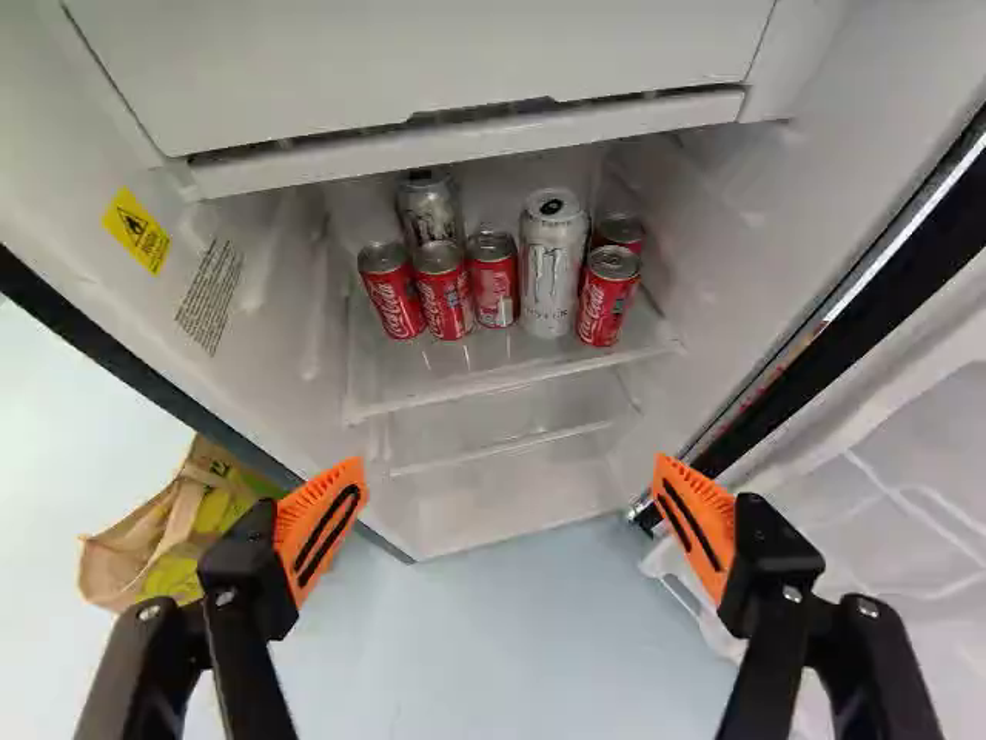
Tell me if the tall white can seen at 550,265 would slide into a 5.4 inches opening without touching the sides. Yes
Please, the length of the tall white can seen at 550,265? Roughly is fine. 6 inches
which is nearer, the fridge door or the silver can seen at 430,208 The fridge door
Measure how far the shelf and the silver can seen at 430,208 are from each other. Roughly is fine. 8 inches
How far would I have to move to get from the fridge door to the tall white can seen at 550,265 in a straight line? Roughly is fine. 13 inches
